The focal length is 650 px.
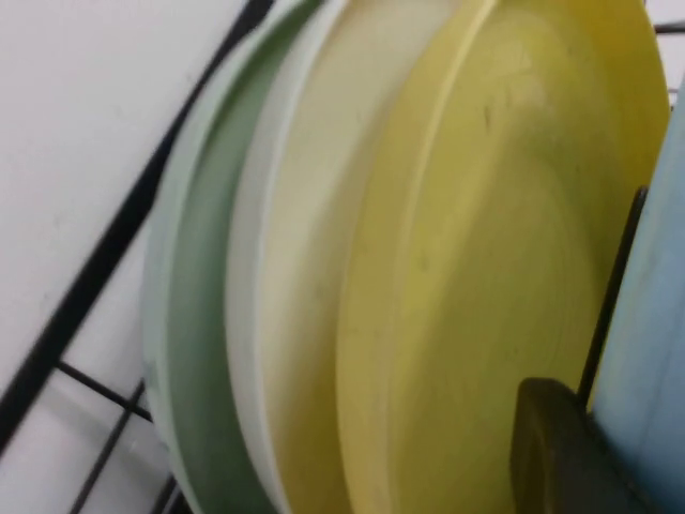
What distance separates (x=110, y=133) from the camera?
247 mm

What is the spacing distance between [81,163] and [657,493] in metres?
0.215

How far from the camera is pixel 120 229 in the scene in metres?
0.253

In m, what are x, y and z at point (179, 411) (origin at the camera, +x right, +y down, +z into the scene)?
(-0.033, 0.030, 0.131)

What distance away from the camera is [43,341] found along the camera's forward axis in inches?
9.45

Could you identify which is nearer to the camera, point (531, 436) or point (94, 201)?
point (531, 436)

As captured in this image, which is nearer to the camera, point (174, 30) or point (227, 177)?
point (227, 177)

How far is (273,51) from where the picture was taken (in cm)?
14.4

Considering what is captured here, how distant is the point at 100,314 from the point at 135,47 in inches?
4.07

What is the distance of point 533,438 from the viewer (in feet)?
0.330

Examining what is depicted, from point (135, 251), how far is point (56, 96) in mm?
63

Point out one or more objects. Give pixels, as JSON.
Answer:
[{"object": "yellow plate", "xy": [482, 268]}]

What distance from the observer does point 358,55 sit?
14.0cm

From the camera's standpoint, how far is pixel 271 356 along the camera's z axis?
4.86 inches

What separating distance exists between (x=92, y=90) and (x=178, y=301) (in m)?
0.143

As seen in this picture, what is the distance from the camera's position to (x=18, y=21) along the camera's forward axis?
0.216 m

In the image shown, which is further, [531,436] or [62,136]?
[62,136]

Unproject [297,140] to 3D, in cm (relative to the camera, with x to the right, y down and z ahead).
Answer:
(-0.9, -2.4, 12.8)
